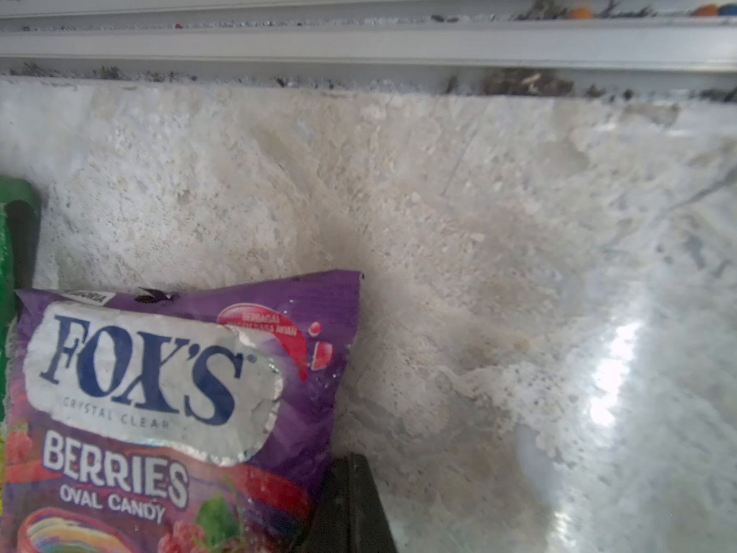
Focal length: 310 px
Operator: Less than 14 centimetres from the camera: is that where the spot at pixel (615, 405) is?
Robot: Yes.
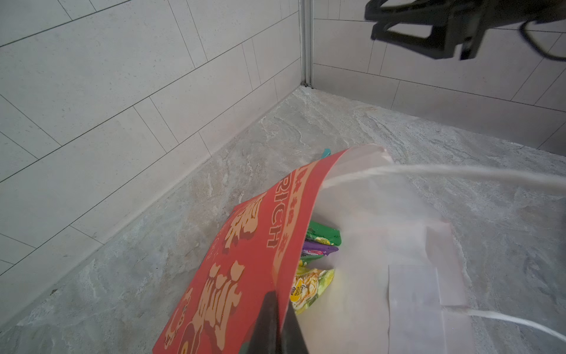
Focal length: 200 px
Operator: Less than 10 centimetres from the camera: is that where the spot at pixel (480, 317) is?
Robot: No.
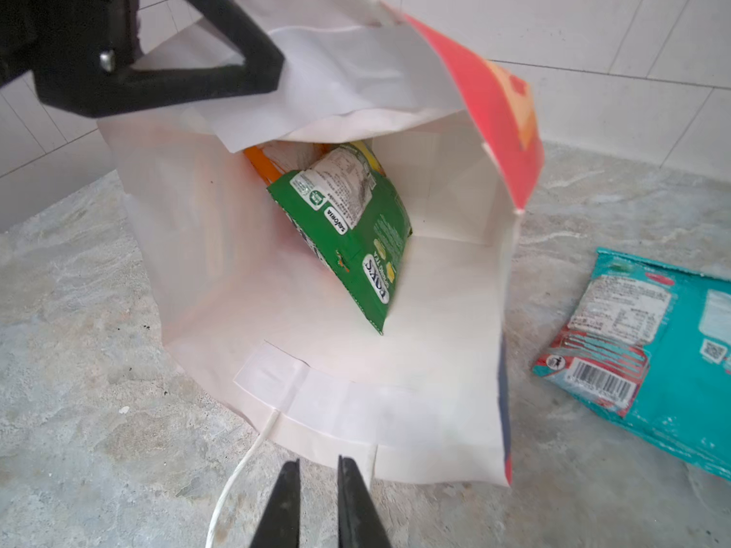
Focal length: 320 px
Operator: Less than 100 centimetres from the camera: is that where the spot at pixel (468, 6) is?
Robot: Yes.
